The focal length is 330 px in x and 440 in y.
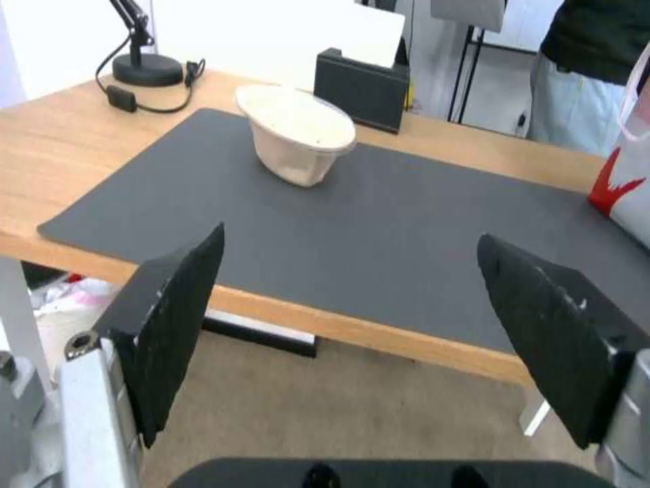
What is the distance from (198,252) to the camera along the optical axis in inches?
4.33

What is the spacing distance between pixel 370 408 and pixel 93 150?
99.4cm

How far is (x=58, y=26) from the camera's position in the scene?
30.84 inches

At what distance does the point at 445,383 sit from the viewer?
1.277m

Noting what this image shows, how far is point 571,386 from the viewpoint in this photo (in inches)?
3.44

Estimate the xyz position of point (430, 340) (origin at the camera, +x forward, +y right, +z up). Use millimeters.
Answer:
(320, 105, -69)

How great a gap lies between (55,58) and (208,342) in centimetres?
81.3

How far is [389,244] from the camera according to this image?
41.5 cm

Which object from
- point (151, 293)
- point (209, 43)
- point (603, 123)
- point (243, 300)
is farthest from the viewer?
point (603, 123)

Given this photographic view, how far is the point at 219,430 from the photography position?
3.395ft

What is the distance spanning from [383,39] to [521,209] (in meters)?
0.402

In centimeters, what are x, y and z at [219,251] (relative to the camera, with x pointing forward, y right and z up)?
(12.7, -4.0, -0.2)

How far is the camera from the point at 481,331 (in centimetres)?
33.1

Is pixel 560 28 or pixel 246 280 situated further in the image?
pixel 560 28

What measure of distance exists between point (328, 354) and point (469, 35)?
7.454 feet

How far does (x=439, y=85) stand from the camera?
3.014m

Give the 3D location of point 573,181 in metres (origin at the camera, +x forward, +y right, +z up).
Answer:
(0.672, 0.515, 0.099)

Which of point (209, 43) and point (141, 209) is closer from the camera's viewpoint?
point (141, 209)

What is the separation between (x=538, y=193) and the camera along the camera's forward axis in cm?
59.5

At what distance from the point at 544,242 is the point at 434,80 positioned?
9.408ft

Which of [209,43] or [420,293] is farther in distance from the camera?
[209,43]

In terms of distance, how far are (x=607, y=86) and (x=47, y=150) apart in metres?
1.493

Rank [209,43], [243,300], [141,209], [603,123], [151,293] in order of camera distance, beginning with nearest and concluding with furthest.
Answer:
1. [151,293]
2. [243,300]
3. [141,209]
4. [209,43]
5. [603,123]
